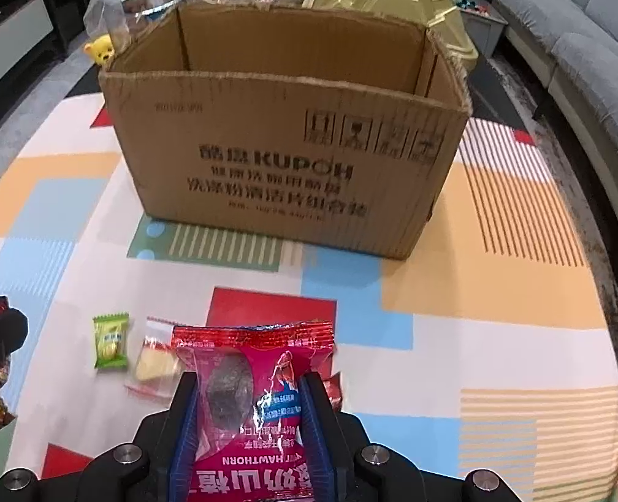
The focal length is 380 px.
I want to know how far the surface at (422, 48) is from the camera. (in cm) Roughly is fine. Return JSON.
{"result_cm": 29}
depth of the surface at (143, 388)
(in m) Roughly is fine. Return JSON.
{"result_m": 0.23}
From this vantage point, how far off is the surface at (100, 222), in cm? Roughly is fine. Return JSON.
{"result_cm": 32}
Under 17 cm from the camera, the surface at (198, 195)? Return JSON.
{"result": false}
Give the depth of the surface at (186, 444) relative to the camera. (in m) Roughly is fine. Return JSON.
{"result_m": 0.08}
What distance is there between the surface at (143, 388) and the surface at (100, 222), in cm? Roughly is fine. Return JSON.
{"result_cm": 17}
